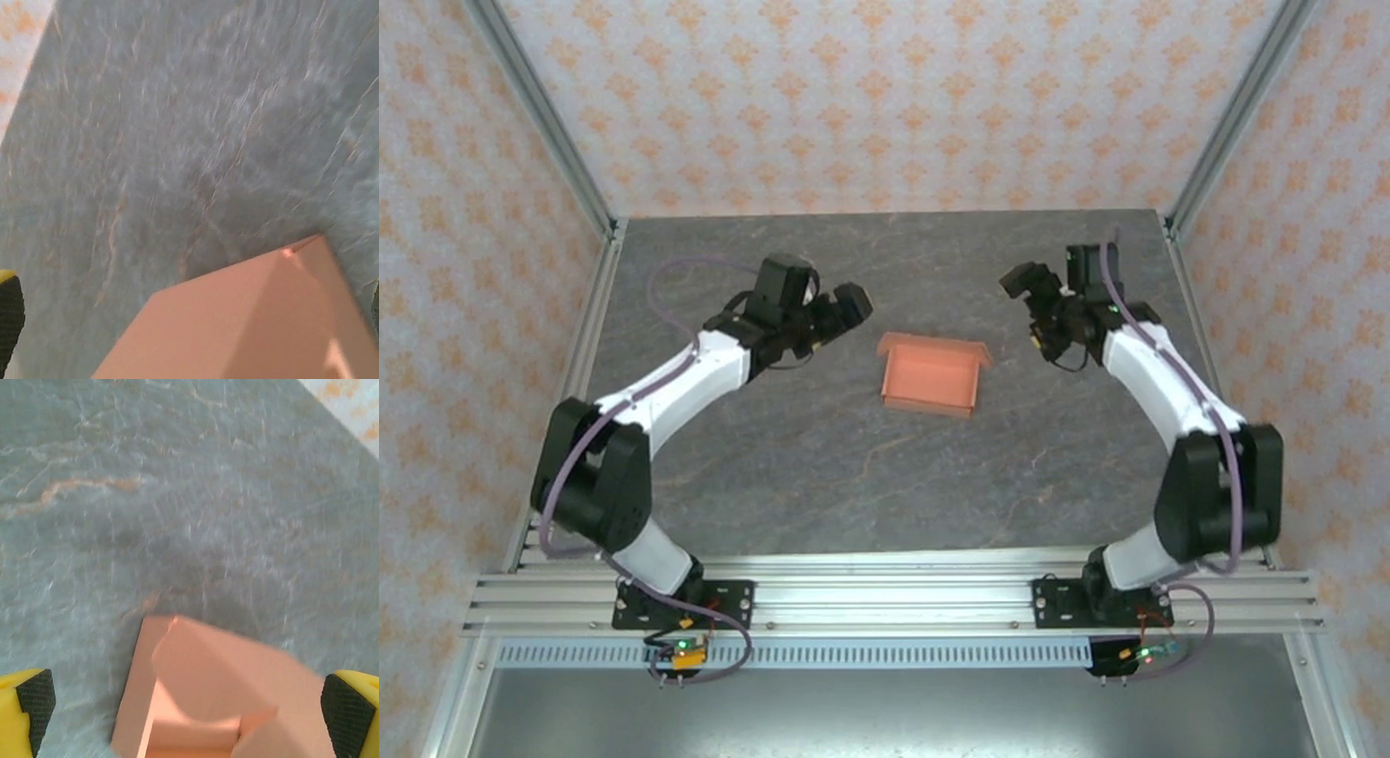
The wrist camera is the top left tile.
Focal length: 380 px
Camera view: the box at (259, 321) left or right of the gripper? Right
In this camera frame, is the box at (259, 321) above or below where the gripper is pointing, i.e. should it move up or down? Down
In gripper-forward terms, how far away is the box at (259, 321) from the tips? 6.0 cm
